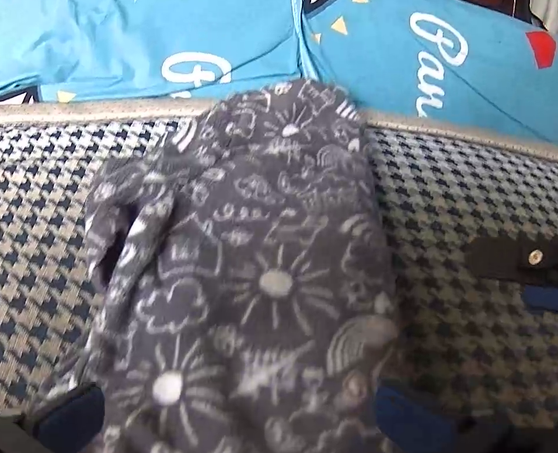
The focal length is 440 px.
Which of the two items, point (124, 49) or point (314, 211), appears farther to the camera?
point (124, 49)

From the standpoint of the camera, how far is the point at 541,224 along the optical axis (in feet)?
1.26

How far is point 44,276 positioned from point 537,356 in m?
0.36

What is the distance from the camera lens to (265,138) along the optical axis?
338mm

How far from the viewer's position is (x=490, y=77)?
0.49 metres

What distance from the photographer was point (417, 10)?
0.46 meters

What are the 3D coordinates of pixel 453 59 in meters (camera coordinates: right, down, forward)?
(0.216, -0.212, 0.481)

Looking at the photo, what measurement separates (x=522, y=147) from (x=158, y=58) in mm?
459

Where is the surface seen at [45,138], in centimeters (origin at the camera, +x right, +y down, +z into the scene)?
(-23.8, -9.8, 39.8)

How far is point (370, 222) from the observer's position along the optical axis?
27.5 centimetres

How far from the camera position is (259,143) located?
0.33 m

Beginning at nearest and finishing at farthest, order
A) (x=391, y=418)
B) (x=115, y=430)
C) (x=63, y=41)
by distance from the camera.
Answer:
1. (x=391, y=418)
2. (x=115, y=430)
3. (x=63, y=41)

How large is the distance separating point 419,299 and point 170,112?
31.9cm

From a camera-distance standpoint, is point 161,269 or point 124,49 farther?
point 124,49

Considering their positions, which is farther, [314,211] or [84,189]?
[84,189]

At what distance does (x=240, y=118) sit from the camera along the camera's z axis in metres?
0.33

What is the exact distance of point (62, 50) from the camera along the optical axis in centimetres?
42.9

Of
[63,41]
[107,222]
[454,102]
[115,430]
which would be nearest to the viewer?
[115,430]

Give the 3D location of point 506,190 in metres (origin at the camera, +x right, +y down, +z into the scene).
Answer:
(0.244, -0.045, 0.419)

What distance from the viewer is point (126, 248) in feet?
0.72

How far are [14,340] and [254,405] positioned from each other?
16.1cm

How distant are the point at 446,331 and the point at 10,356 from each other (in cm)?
28.2

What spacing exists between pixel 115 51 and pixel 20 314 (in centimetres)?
32.6
